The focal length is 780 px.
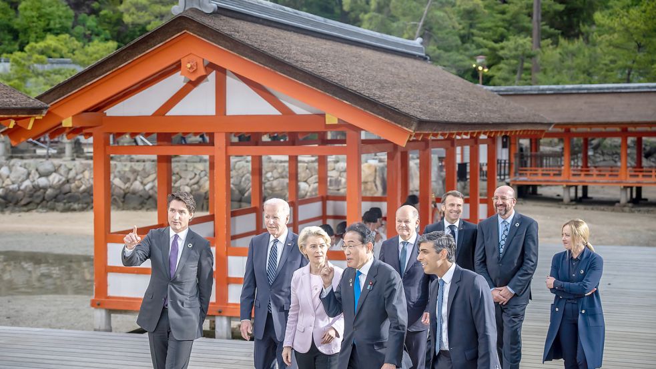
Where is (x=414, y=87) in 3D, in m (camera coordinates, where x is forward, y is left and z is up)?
(11.52, -1.28, 1.44)

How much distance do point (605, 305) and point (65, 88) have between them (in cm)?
764

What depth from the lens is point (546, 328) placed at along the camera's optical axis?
372 inches

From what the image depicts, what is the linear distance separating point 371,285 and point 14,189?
1210 inches

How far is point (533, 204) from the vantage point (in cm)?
3084

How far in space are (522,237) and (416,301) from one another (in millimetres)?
1298

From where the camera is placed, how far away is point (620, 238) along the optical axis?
73.4 ft

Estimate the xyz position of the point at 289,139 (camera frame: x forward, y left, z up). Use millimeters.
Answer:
(12531, 622, 729)

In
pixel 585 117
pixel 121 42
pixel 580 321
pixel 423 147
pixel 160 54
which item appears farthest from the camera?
pixel 121 42

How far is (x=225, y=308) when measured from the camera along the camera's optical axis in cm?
912

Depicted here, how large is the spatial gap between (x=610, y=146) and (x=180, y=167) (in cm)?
2315

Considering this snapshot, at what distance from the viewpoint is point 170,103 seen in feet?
31.8

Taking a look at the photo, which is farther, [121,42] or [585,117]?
[121,42]

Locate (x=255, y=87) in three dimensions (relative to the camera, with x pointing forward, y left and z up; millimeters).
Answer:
(9375, 867, 1163)

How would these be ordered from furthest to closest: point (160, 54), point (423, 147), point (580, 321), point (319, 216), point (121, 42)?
point (121, 42)
point (319, 216)
point (423, 147)
point (160, 54)
point (580, 321)

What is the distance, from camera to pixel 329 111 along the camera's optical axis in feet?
28.0

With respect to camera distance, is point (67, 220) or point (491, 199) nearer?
point (491, 199)

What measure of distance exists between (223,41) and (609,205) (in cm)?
2464

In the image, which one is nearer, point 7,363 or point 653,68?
point 7,363

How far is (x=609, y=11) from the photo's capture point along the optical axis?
36.9 meters

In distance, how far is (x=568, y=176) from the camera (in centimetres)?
2966

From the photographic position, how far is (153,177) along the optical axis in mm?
32969

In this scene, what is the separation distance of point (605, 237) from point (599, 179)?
7.09 m
